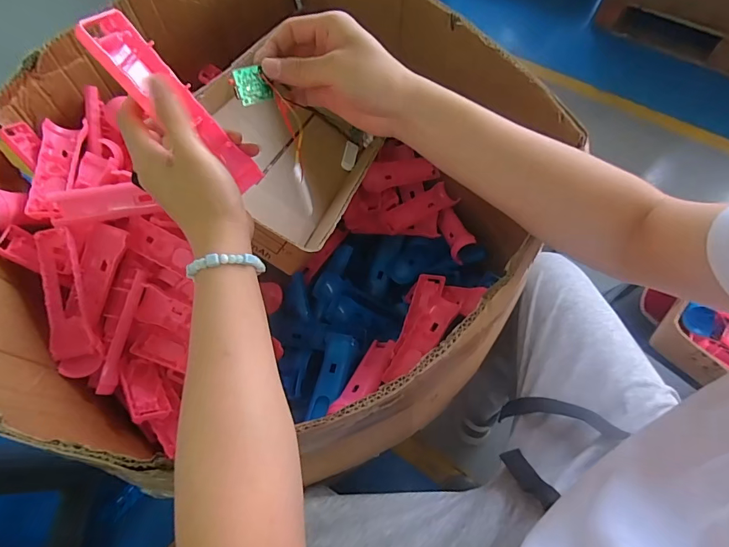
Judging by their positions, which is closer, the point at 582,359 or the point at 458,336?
the point at 458,336

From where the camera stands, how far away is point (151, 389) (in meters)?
0.509

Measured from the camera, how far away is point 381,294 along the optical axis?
2.345ft

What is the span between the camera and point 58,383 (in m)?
0.463

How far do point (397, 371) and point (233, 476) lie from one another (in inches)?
13.17

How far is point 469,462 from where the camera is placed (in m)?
0.977

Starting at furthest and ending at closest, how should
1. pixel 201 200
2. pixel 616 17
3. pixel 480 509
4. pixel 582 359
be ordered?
pixel 616 17 → pixel 582 359 → pixel 480 509 → pixel 201 200

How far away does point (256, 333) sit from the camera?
0.980 feet

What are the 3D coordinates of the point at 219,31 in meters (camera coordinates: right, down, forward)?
(-0.239, -0.398, 0.680)

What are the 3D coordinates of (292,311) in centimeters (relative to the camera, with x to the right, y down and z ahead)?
(-11.2, 5.9, 64.6)

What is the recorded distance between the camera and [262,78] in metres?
0.325

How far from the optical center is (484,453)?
0.962m

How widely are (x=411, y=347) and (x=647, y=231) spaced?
326 mm

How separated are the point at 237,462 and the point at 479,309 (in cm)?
21.5

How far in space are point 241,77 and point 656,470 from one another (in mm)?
418

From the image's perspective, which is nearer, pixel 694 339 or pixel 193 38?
pixel 694 339

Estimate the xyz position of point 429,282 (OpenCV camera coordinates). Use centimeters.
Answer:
(10.3, 1.4, 65.5)

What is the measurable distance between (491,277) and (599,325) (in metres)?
0.157

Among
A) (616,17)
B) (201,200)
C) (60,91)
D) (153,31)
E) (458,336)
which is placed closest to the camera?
(201,200)

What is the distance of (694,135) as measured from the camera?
148.9 cm

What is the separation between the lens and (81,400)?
1.555 feet

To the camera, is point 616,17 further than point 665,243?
Yes

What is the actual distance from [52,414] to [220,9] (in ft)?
2.015
